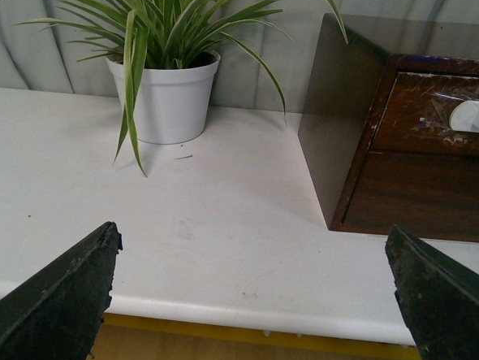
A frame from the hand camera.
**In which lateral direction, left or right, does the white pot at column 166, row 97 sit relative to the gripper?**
Left.

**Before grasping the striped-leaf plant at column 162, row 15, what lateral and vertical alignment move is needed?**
8.6 centimetres to the left, 3.6 centimetres up.

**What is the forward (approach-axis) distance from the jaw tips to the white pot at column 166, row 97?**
40.0 centimetres.

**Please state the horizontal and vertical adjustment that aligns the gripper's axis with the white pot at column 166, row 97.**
8.7 centimetres to the left, 7.3 centimetres down.

